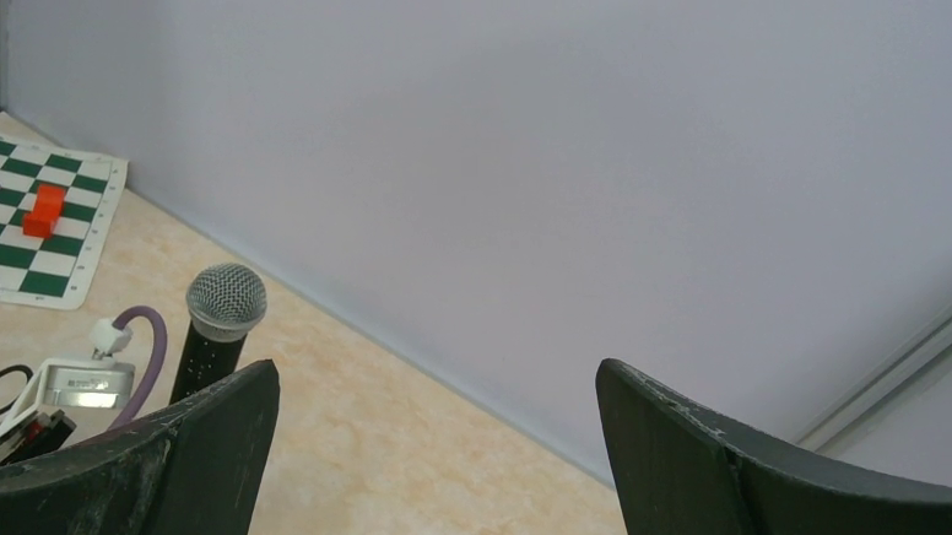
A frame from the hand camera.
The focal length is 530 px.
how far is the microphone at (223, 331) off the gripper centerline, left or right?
Left by 5.7 in
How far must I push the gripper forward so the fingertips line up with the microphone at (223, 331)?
About 5.0 in
